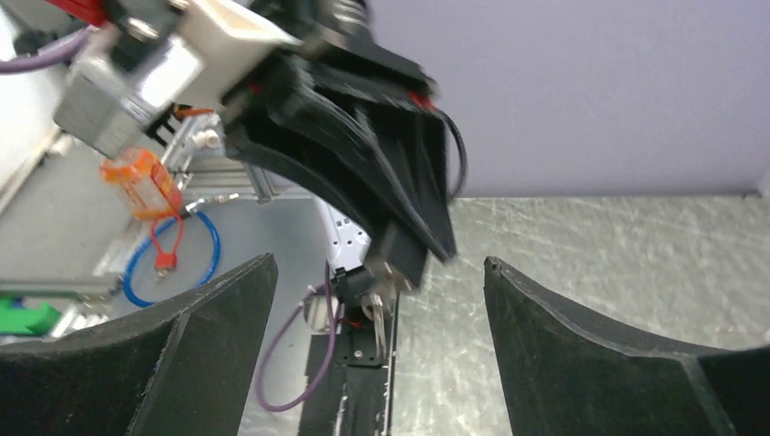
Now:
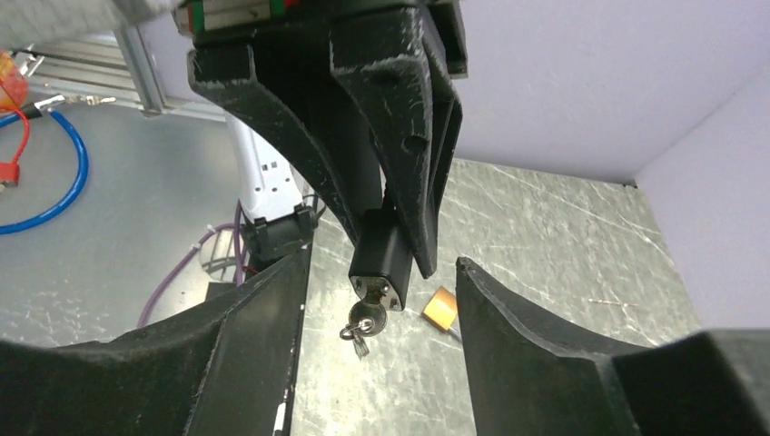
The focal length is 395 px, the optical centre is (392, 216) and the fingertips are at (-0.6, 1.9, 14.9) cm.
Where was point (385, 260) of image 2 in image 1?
[384, 246]
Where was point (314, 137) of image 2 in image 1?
[312, 170]
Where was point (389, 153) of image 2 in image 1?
[355, 164]
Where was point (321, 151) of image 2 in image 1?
[323, 179]
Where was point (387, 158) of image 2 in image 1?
[358, 169]
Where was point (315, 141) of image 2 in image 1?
[314, 172]
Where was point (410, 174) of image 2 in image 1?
[379, 175]
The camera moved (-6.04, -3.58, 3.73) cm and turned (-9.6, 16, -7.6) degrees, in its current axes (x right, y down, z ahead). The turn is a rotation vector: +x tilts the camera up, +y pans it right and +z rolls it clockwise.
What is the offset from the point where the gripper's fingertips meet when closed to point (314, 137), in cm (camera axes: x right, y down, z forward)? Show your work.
Match in image 1: (312, 170)
Lens distortion: small
Corrected for the turn = (312, 170) rotated by (9.6, -16, 7.6) degrees = (194, 72)
Parallax in x = 194 - 314 = -120 px
Pixels from centre = 194 - 392 = -198 px
Depth = (focal length * move right - pixels from centre * move ahead) / parallax = (395 * (-6.04) - (-198) * 3.73) / (-120) = (-2385.8 - (-738.54)) / (-120) = -1647.26 / (-120) = 13.7 cm
Right of the camera = (x - centre x) * depth / focal length = (314 - 392) * 13.7 / 395 = -2.7 cm
Down from the camera = (y - centre y) * depth / focal length = (137 - 216) * 13.7 / 395 = -2.7 cm
From the fingertips = (right, down, depth) - fingertips = (-2.7, -2.7, 13.7) - (-0.6, 1.9, 14.9) = (-2.1, -4.6, -1.2) cm
Between the fingers? no
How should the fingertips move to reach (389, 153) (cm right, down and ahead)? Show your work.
Match in image 1: (355, 164)
Lens distortion: small
Corrected for the turn = (355, 164) rotated by (9.6, -16, 7.6) degrees = (247, 75)
Parallax in x = 247 - 389 = -142 px
Pixels from centre = 247 - 392 = -145 px
Depth = (focal length * move right - pixels from centre * move ahead) / parallax = (395 * (-6.04) - (-145) * 3.73) / (-142) = (-2385.8 - (-540.85)) / (-142) = -1844.95 / (-142) = 13.0 cm
Right of the camera = (x - centre x) * depth / focal length = (389 - 392) * 13.0 / 395 = -0.1 cm
Down from the camera = (y - centre y) * depth / focal length = (153 - 216) * 13.0 / 395 = -2.1 cm
From the fingertips = (right, down, depth) - fingertips = (-0.1, -2.1, 13.0) - (-0.6, 1.9, 14.9) = (0.5, -4.0, -1.9) cm
Between the fingers? no
